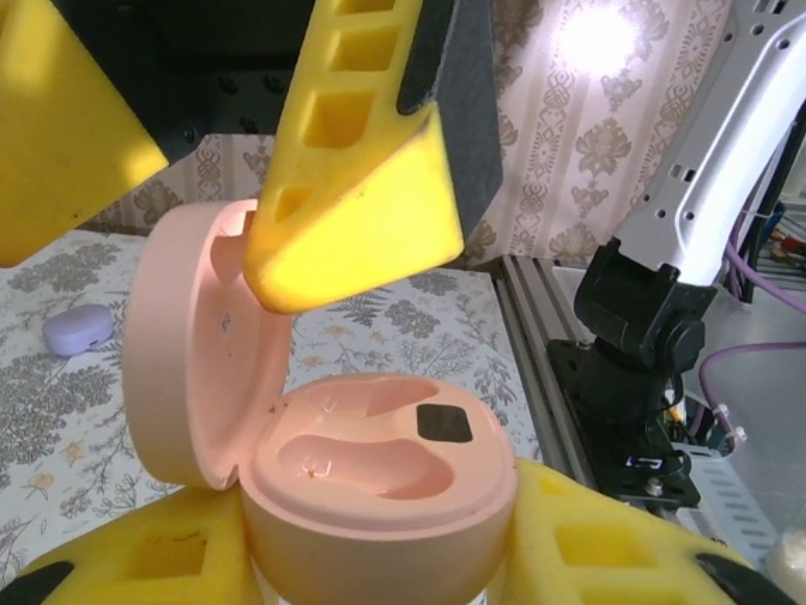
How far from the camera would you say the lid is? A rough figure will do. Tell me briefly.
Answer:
It's 3 inches away.
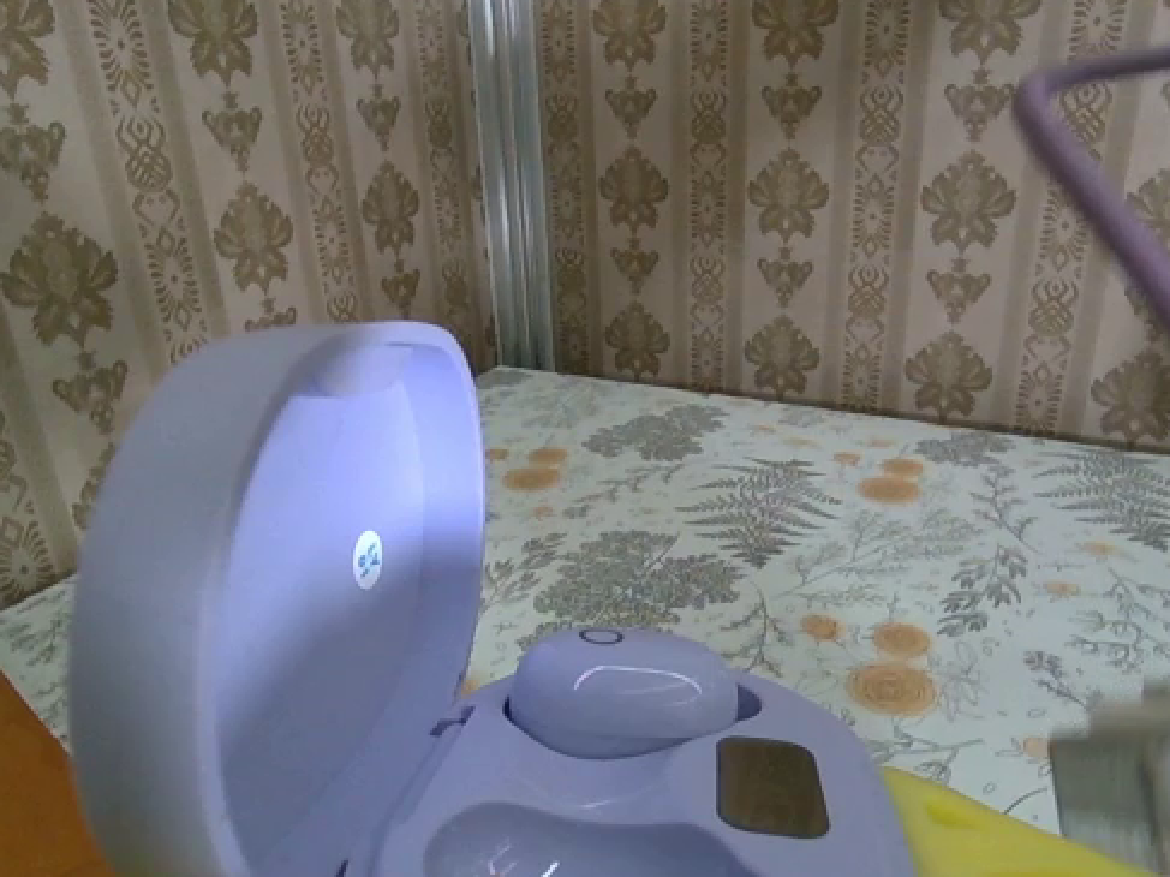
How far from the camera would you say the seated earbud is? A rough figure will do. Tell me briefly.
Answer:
It's 3 inches away.
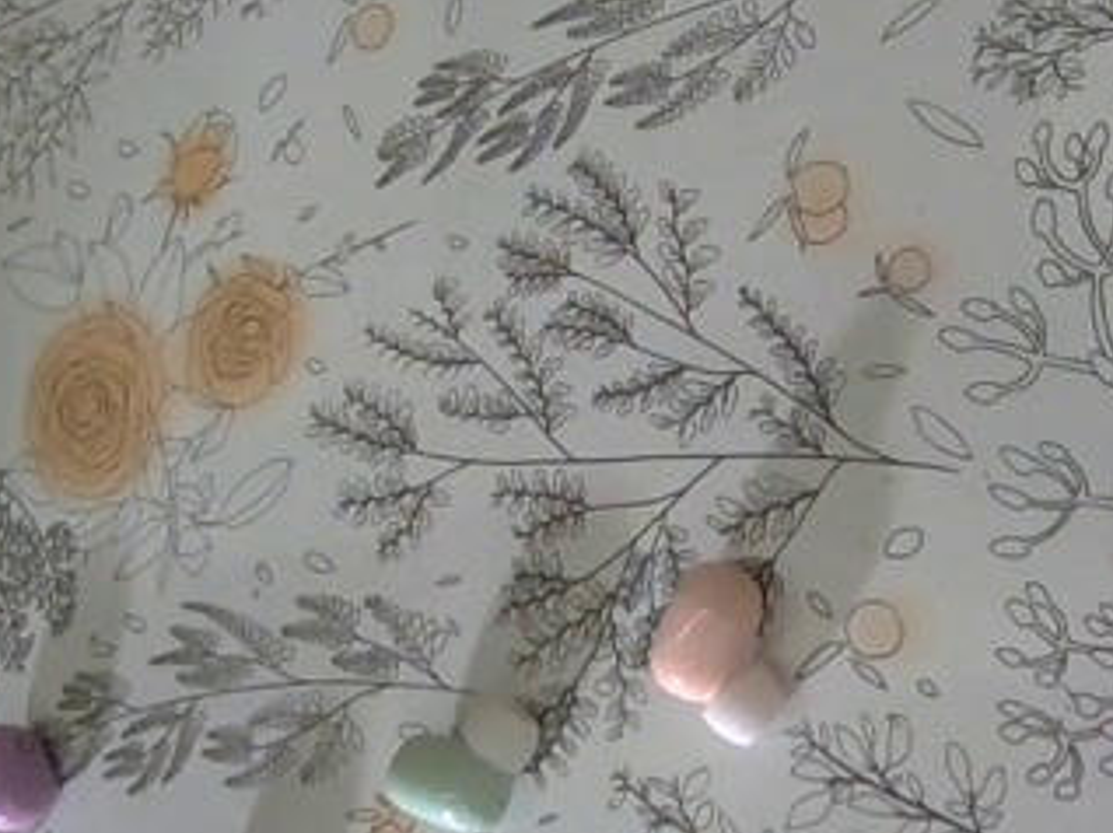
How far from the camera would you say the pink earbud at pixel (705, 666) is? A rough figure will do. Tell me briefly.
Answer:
It's 8 inches away.
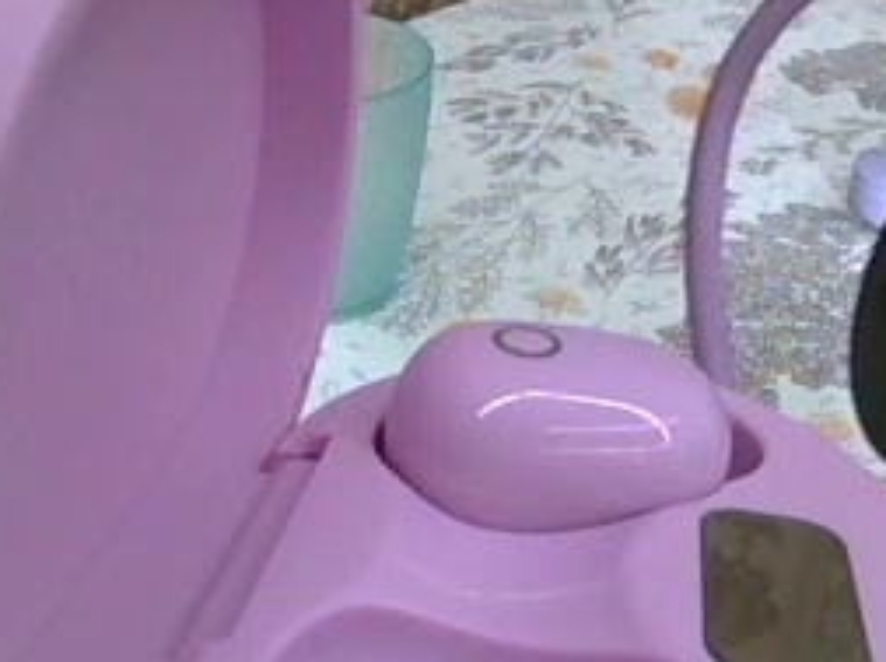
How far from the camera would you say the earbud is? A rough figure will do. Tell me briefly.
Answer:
It's 3 inches away.
